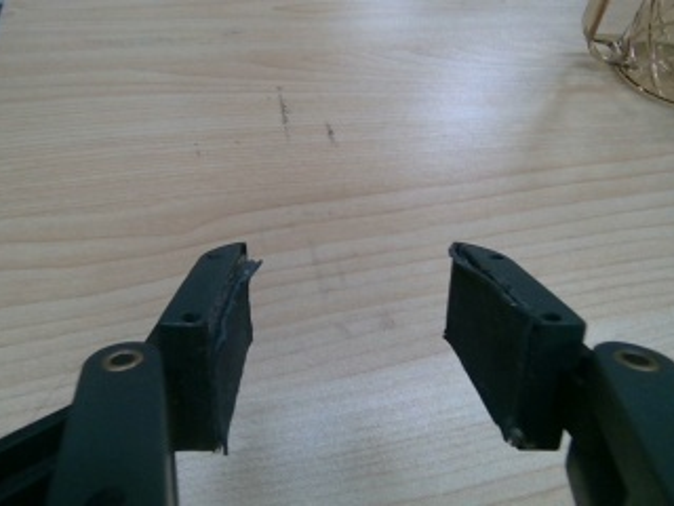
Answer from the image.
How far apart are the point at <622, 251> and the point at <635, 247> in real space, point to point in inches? Approx. 0.3 inches.
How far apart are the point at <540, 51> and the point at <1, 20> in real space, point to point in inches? Approx. 12.6 inches.
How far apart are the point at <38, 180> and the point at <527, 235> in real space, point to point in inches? Approx. 8.3 inches.
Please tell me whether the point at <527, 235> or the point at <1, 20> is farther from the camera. The point at <1, 20>.
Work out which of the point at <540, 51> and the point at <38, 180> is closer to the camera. The point at <38, 180>.
